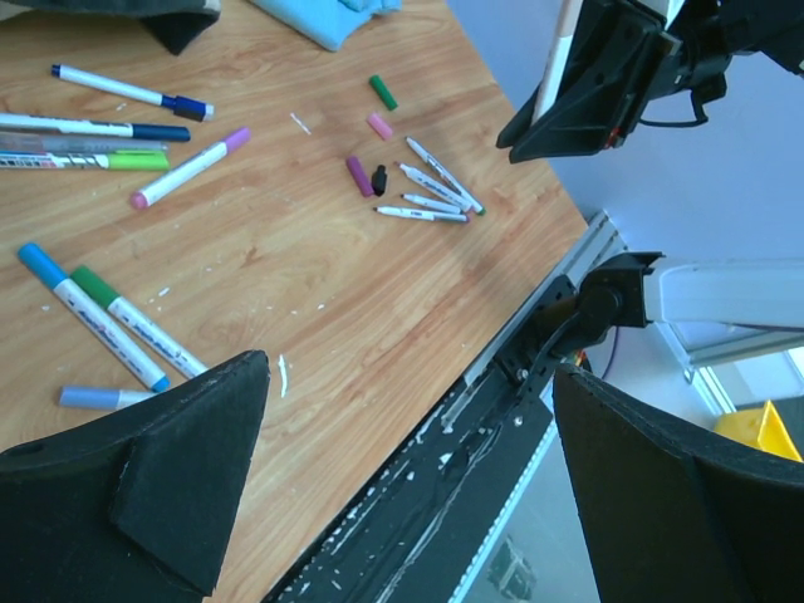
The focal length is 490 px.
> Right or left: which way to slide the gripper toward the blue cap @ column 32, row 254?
left
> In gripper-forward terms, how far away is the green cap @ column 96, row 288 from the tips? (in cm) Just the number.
12.8
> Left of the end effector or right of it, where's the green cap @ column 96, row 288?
left
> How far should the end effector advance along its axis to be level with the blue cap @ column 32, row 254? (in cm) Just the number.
13.2
